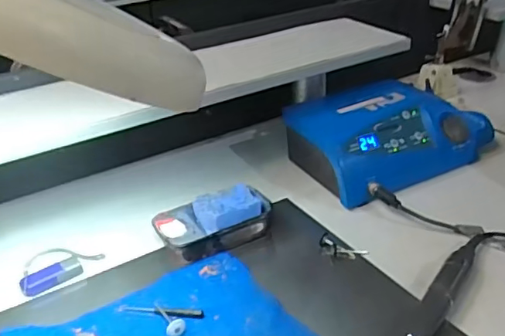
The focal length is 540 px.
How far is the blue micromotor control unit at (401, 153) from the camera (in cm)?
75.9
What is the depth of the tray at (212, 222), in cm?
62.1
